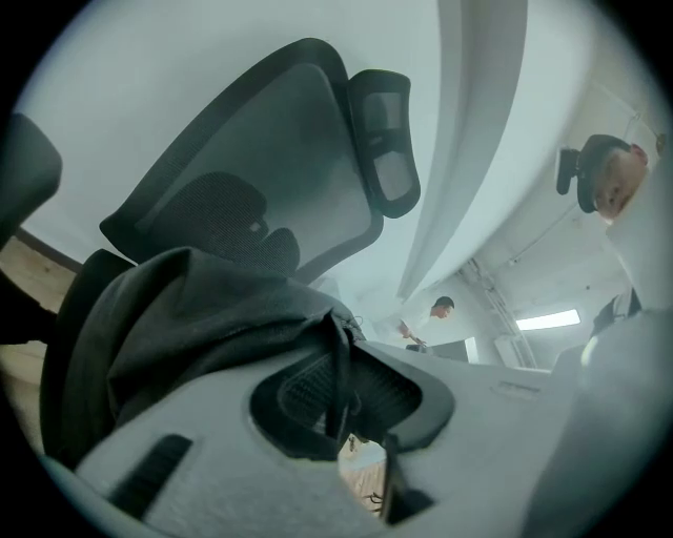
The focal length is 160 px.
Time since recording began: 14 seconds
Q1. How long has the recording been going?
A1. The recording has been going for 14 seconds.

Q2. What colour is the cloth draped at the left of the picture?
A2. The draped cloth is black.

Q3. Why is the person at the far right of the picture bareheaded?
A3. They aren't; they're wearing dark headgear.

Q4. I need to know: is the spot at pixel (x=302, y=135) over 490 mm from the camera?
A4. no

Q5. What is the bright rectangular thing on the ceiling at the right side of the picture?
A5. A ceiling light.

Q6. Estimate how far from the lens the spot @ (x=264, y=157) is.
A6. ~239 mm

